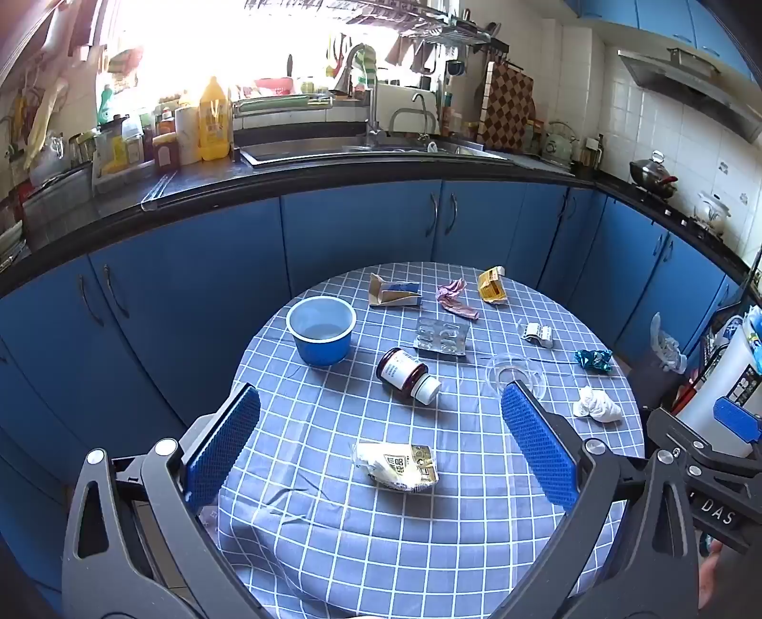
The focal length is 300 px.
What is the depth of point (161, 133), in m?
0.56
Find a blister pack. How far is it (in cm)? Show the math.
Location: (441, 337)
Endpoints: (415, 332), (465, 341)
Span in the image = √((465 - 415)² + (341 - 332)²) = 51 px
True span ≈ 7.3 cm
Depth = focal length · true span / span in the image = 300 · 7.3 / 51 = 42.9 cm
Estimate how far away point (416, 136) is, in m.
1.01
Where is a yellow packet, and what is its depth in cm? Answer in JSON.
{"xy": [492, 284], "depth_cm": 48.9}
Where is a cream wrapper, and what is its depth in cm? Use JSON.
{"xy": [396, 465], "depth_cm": 24.4}
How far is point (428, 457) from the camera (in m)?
0.26
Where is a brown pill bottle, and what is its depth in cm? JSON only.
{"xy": [407, 374], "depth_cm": 31.0}
